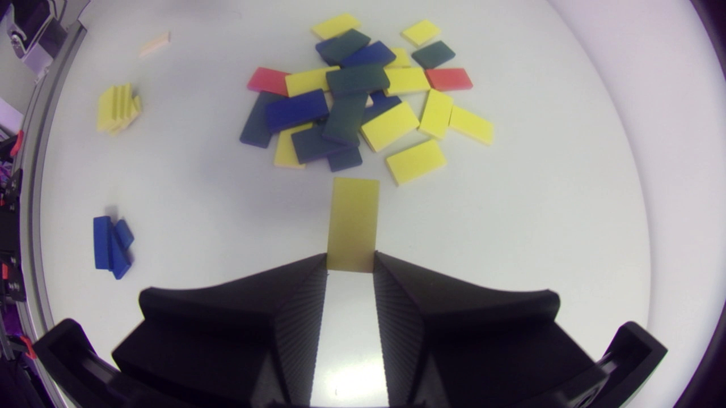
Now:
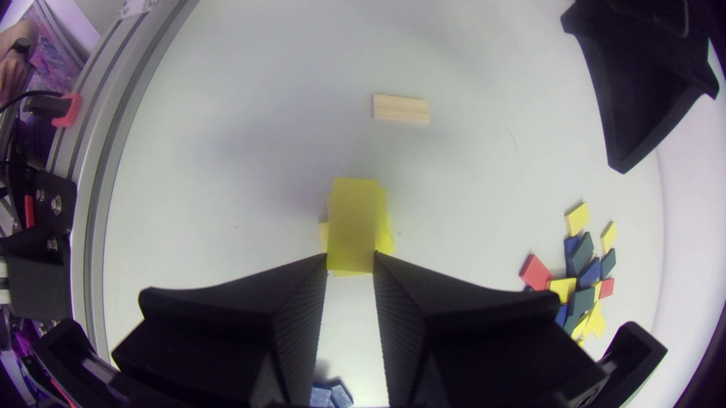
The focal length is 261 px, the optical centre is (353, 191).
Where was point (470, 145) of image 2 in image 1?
[196, 35]
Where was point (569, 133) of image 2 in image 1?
out of view
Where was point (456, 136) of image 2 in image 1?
[187, 36]
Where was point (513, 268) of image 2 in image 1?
[238, 86]
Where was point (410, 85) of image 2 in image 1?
[163, 30]
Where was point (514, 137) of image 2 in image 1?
[239, 11]
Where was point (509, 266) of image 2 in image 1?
[234, 85]
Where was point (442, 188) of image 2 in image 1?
[173, 67]
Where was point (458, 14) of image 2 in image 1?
out of view
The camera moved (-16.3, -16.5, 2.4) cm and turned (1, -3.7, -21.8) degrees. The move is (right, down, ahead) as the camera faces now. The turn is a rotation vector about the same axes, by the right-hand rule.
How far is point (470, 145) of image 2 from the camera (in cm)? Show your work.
Match in image 1: (196, 35)
Lens distortion: too large to triangulate
Depth by eye ≈ 17.7 cm
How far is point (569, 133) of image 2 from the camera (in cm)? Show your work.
Match in image 1: out of view, so can't triangulate
Depth by eye ≈ 19.9 cm
